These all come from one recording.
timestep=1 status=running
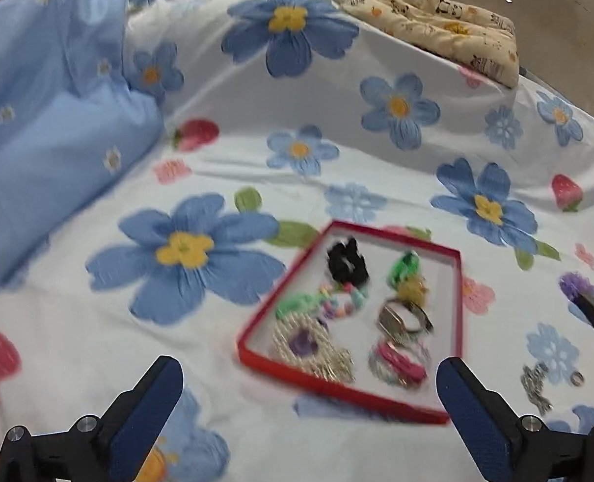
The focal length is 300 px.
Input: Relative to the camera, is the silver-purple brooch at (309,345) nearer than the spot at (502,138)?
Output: yes
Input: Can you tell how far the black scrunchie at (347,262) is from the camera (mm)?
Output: 412 mm
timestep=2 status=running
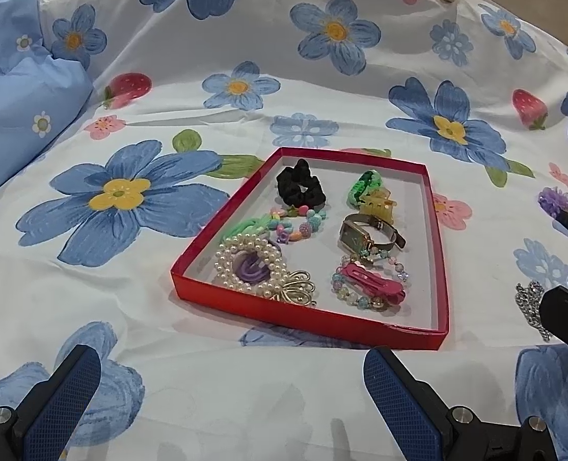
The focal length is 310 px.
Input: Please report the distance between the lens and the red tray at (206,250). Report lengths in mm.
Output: 283 mm
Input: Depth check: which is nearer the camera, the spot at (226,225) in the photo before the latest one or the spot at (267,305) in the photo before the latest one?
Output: the spot at (267,305) in the photo before the latest one
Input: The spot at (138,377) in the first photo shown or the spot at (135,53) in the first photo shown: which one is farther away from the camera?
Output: the spot at (135,53) in the first photo shown
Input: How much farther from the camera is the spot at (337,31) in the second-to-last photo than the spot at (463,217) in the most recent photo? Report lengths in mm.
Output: 163 mm
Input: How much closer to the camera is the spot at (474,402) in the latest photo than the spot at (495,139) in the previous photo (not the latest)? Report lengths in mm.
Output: 436 mm
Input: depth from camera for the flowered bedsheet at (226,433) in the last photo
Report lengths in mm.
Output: 117 mm
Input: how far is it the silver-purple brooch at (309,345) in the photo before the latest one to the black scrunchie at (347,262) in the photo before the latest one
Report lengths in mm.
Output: 154 mm
